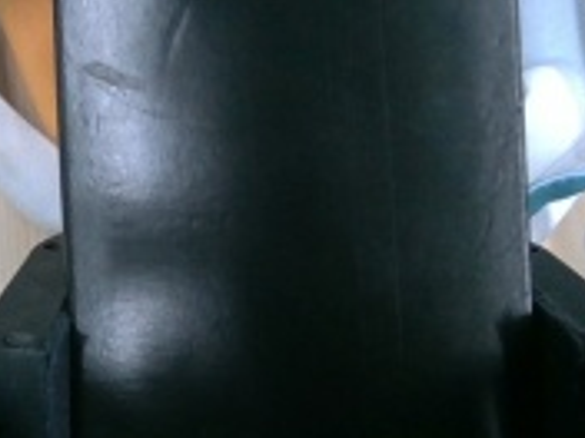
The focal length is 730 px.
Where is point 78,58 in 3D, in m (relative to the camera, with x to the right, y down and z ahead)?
(-0.023, -0.017, 0.076)

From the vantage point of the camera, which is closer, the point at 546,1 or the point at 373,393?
the point at 373,393

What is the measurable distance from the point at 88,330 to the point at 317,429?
0.089 feet

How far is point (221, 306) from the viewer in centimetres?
7.7

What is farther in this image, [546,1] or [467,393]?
[546,1]

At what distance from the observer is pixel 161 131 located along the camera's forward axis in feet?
0.25

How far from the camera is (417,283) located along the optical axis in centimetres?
8.0

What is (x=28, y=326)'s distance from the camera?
0.243ft

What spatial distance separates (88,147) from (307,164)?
2.4 cm

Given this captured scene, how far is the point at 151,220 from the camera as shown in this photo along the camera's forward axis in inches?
3.03

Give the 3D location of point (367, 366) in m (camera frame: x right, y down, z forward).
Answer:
(0.008, 0.016, 0.079)

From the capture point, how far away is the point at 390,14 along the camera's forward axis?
79mm

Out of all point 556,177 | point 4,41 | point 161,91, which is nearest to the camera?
point 161,91

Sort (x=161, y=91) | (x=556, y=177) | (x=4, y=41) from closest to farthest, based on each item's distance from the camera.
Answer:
(x=161, y=91), (x=556, y=177), (x=4, y=41)

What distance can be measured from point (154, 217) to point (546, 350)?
0.04 meters

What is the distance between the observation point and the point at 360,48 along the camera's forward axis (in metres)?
0.08

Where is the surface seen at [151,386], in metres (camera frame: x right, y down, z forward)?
(-0.015, 0.018, 0.077)

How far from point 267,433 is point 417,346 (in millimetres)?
19

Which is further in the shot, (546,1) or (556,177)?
(546,1)

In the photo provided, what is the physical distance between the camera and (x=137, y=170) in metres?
0.08

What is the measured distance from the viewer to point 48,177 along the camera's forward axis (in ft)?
0.71
